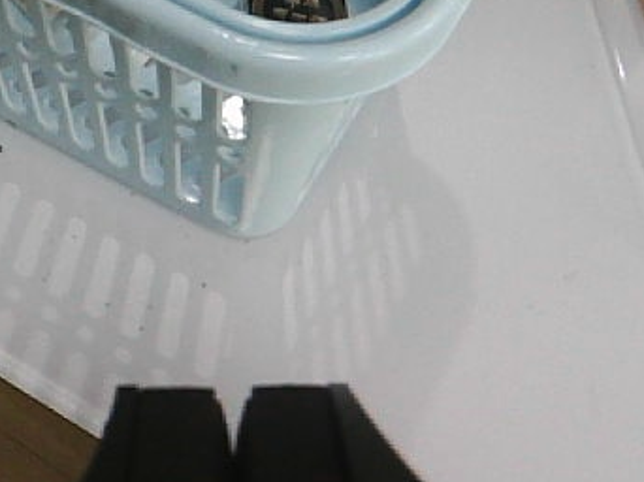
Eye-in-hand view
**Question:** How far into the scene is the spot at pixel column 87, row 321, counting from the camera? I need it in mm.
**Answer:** 419 mm

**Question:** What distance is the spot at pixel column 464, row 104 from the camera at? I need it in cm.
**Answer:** 51.1 cm

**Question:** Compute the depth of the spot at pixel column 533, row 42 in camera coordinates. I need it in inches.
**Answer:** 21.2 in

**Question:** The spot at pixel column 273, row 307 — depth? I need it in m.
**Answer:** 0.438 m

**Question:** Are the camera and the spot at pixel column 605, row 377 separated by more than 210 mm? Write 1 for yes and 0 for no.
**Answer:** 1

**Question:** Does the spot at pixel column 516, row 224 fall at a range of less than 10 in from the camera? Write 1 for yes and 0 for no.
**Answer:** 0

